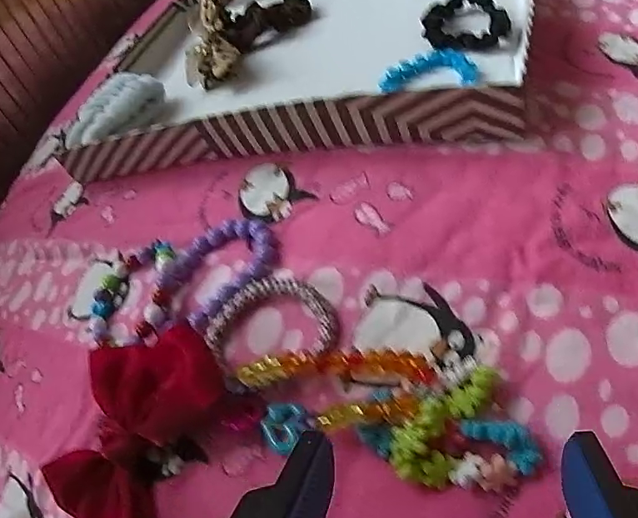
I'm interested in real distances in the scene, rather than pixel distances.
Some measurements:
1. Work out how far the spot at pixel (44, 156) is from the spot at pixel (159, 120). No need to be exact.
0.15 m
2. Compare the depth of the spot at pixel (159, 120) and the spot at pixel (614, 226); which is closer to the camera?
the spot at pixel (614, 226)
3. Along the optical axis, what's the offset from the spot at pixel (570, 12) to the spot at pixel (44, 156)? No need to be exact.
0.13 m
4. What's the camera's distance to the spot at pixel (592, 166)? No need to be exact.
0.21 m
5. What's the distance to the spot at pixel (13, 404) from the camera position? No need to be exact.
0.27 m
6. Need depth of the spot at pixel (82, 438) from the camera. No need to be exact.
0.23 m
